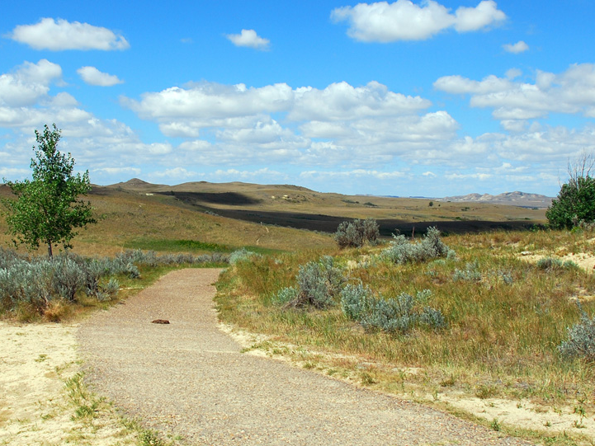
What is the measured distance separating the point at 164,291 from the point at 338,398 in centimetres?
1163

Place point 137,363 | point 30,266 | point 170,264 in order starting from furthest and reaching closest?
1. point 170,264
2. point 30,266
3. point 137,363

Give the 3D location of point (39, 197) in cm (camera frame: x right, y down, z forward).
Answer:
(-920, -90, 2181)

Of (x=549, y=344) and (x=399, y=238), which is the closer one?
(x=549, y=344)

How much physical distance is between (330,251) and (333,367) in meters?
16.0

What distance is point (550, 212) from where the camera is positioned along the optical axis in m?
29.9

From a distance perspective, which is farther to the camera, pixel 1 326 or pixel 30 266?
pixel 30 266

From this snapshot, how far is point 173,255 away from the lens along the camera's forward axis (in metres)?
31.3

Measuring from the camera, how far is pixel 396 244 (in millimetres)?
18993

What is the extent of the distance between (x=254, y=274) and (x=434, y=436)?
12549mm

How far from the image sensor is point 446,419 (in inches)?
225

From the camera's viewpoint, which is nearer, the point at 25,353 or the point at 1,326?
the point at 25,353

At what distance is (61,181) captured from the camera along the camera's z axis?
74.3 ft

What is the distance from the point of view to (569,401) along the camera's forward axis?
6.34 m

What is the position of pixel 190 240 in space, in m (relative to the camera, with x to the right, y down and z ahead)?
(-7.83, 1.28, 45.25)

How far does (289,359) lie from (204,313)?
17.3 ft

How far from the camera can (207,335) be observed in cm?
1082

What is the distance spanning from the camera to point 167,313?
13502 mm

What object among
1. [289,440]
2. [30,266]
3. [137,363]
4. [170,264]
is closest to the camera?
[289,440]

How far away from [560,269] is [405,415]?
10.0 m

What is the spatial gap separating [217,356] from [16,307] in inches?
219

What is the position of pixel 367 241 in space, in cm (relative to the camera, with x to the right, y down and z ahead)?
(297, 80, 2732)

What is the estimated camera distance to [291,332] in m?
10.6
